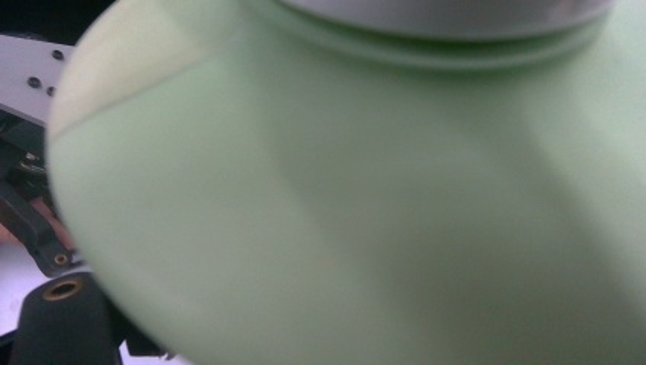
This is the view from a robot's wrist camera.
Operator: What's the distance from my viewpoint to the spot at pixel (51,203)? Roughly is fine.
Robot: 7 in
Operator: camera distance: the spot at pixel (41,253) less than the spot at pixel (26,279)?
Robot: yep
Operator: Report the depth value at the spot at pixel (60,257). Roughly is fine.
Robot: 7 in
Operator: depth of the spot at pixel (57,58)
Roughly is fine.
Robot: 7 in
Operator: So how far is the spot at pixel (26,279) from the spot at pixel (60,257)? Roughly is fine.
Robot: 3 in
Operator: How far off is the spot at pixel (41,253) from the spot at pixel (17,166)? Roughly is fine.
Robot: 2 in
